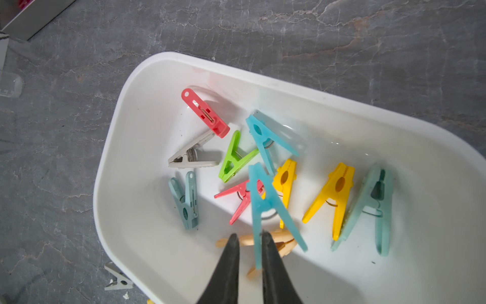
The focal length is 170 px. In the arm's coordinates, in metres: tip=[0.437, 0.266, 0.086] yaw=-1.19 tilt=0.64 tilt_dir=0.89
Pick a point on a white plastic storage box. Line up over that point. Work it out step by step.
White plastic storage box: at (432, 268)
Spot straight below the gripper: (272, 213)
Error right in the picture ≈ 0.097 m
Error up in the picture ≈ -0.013 m
Picture right, in the arm's axes = (cos(yaw), sin(yaw)) = (cos(-1.19), sin(-1.19)) = (0.372, -0.928)
Picture up, in the arm's axes = (-sin(yaw), cos(yaw)) = (0.928, 0.372)
Move = error right × picture right + error up × picture up = 0.097 × (0.372, -0.928) + (-0.013) × (0.928, 0.372) = (0.024, -0.095) m
Goal = tip + move = (0.437, 0.266) + (0.024, -0.095) = (0.461, 0.171) m
Distance to move = √(0.024² + (-0.095)²) = 0.098 m
Lined up to begin with (within 0.02 m)? 0.098 ≥ 0.02, so no
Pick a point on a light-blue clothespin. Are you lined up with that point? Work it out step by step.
Light-blue clothespin: at (373, 196)
Spot straight below the gripper: (272, 213)
Error right in the picture ≈ 0.077 m
Error up in the picture ≈ 0.020 m
Picture right, in the arm's axes = (cos(yaw), sin(yaw)) = (cos(-1.19), sin(-1.19)) = (0.372, -0.928)
Picture up, in the arm's axes = (-sin(yaw), cos(yaw)) = (0.928, 0.372)
Move = error right × picture right + error up × picture up = 0.077 × (0.372, -0.928) + 0.020 × (0.928, 0.372) = (0.047, -0.064) m
Goal = tip + move = (0.437, 0.266) + (0.047, -0.064) = (0.484, 0.202) m
Distance to move = √(0.047² + (-0.064)²) = 0.079 m
Lined up (within 0.02 m)? 0.079 ≥ 0.02, so no
